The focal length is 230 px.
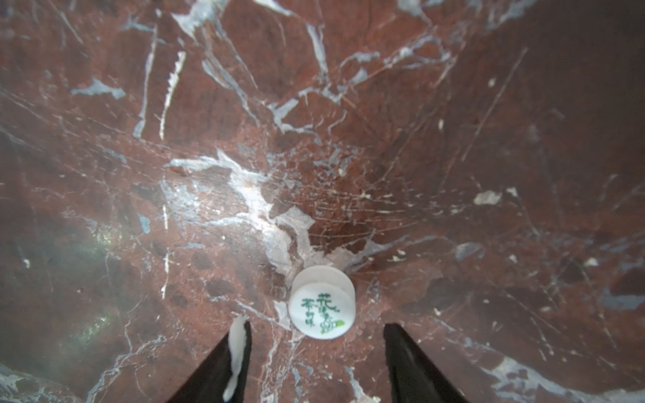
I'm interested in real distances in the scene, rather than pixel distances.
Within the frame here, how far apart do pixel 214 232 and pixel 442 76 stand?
0.11 metres

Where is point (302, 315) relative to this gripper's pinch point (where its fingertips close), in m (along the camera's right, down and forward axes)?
(-0.006, -0.005, 0.004)

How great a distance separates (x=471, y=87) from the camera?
76mm

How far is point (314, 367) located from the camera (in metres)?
0.13

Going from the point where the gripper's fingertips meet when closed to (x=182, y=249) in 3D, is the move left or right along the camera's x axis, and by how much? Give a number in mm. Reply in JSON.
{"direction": "left", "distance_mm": 63}

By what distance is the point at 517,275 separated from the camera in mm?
97

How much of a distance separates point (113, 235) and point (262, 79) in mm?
100

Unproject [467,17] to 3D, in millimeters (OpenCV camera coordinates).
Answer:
(47, -53, 70)

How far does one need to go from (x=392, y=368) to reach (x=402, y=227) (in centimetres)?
5.0

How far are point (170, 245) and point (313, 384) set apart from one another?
10.6 centimetres

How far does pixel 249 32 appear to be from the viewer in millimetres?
76

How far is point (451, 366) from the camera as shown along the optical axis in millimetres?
117

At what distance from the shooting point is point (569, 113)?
0.08 meters

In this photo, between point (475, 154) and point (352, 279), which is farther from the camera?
point (352, 279)

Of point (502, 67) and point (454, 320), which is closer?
point (502, 67)

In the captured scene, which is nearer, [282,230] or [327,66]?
[327,66]

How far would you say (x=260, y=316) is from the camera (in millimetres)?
117

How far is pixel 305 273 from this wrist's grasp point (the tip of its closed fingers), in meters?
0.02

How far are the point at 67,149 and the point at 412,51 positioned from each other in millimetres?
141

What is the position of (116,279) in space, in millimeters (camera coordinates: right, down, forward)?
(-103, 37, 118)

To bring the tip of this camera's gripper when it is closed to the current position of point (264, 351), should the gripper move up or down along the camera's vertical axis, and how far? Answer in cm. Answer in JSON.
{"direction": "down", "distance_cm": 2.6}

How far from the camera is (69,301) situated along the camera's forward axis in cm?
12.7

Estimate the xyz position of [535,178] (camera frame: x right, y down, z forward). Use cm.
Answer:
(8.1, -0.8, 8.3)

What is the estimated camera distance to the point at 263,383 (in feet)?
0.44

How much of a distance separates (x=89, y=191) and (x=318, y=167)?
104 mm
